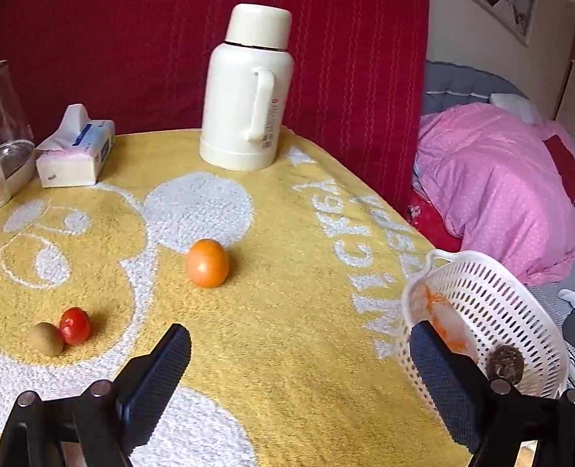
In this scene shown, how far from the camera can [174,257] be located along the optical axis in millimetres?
280

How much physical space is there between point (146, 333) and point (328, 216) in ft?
0.851

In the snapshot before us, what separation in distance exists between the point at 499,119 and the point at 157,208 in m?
1.600

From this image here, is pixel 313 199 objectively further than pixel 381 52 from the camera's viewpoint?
No

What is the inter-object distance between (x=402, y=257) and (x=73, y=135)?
486 millimetres

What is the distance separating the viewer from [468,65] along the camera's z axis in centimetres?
141.5

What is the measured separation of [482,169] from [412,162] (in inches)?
12.59

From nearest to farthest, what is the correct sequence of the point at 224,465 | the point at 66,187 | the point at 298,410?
the point at 224,465 < the point at 298,410 < the point at 66,187

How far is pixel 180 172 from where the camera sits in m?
0.401

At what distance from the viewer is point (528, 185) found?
837 millimetres

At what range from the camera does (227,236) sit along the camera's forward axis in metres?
0.319

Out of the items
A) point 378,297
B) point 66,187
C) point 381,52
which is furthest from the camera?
point 381,52

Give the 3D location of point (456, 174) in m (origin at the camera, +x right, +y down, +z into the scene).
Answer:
(0.718, -0.259, 1.112)

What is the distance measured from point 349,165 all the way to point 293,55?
46.0cm

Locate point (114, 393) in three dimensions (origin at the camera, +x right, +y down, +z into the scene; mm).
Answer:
(-50, 45, 66)

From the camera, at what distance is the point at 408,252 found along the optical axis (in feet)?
1.174

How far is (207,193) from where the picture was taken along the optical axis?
36.8 cm

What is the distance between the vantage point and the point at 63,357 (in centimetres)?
17.1

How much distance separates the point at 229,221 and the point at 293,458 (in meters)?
0.253

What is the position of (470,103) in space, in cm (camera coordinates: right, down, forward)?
(112.1, -82.2, 146.7)

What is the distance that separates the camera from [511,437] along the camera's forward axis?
42 millimetres

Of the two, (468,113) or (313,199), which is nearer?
(313,199)

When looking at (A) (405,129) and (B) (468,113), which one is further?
(B) (468,113)
